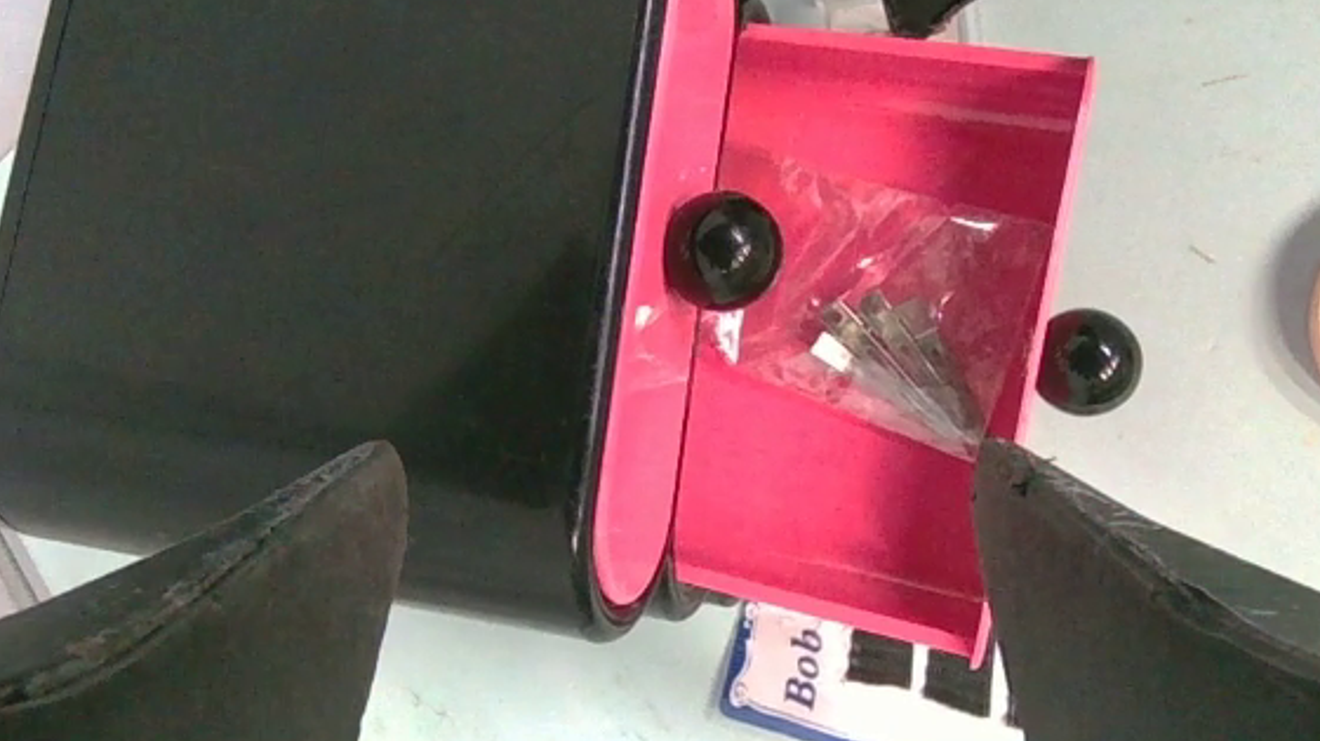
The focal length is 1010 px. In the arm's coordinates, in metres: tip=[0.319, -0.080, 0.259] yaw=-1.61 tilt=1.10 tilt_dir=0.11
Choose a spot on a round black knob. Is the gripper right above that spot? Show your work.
Round black knob: at (1090, 372)
Going straight down, the gripper lands at: (860, 506)
Offset right in the image ≈ 0.069 m
Offset up in the image ≈ 0.034 m
Image right, in the arm's axes = (cos(yaw), sin(yaw)) = (cos(-1.61), sin(-1.61)) = (-0.039, -0.999)
Image up, in the arm's axes = (-sin(yaw), cos(yaw)) = (0.999, -0.039)
Move = offset right * image right + offset up * image up = 0.069 * (-0.039, -0.999) + 0.034 * (0.999, -0.039) = (0.031, -0.070) m
Target = tip + move = (0.319, -0.080) + (0.031, -0.070) = (0.350, -0.150) m
Length of the move = sqrt(0.031^2 + (-0.070)^2) = 0.077 m
Lined up (within 0.02 m)? 0.077 >= 0.02, so no
